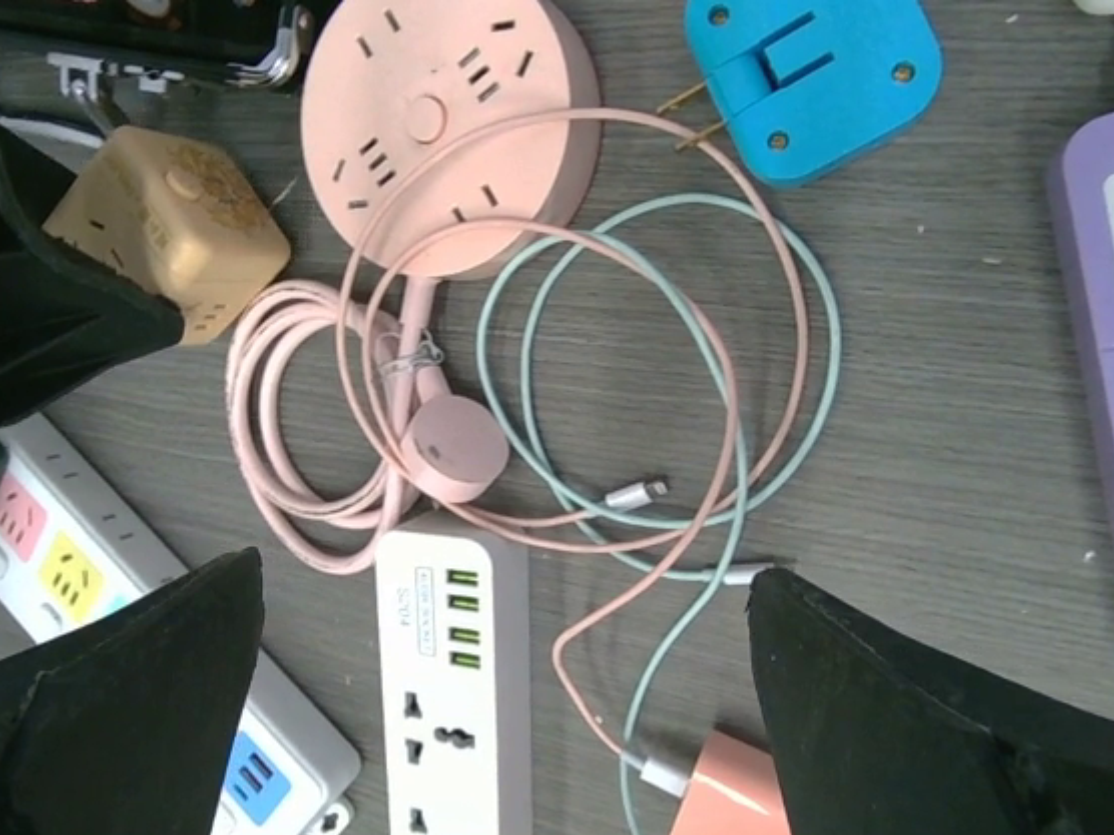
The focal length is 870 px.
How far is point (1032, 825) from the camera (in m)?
0.067
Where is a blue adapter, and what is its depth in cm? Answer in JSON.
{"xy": [824, 69], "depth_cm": 23.9}
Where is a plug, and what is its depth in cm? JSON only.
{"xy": [163, 215], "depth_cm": 28.8}
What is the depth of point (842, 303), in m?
0.267
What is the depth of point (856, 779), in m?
0.102
